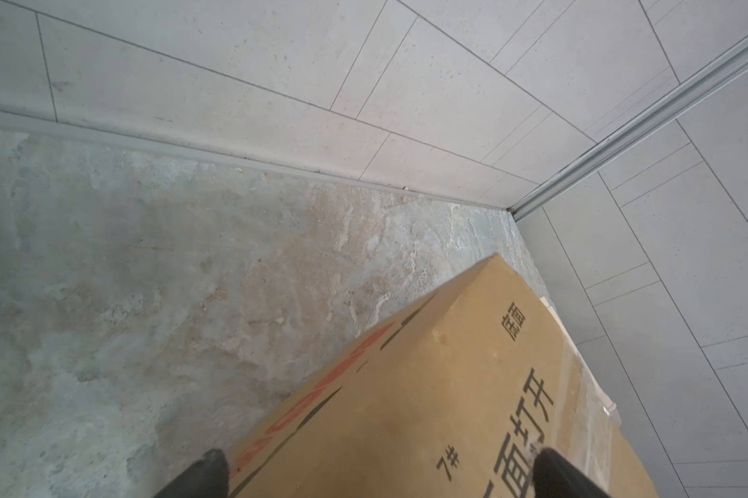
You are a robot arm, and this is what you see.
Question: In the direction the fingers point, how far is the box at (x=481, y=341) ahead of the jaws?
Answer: 6.7cm

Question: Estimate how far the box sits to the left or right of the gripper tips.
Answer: right 5.2cm

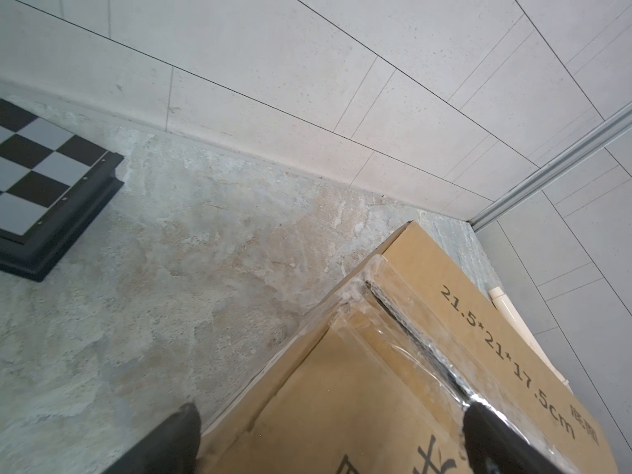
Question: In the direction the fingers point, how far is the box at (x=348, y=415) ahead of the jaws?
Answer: 0.8cm

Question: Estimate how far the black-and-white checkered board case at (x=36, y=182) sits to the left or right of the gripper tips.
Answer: left 24.1cm

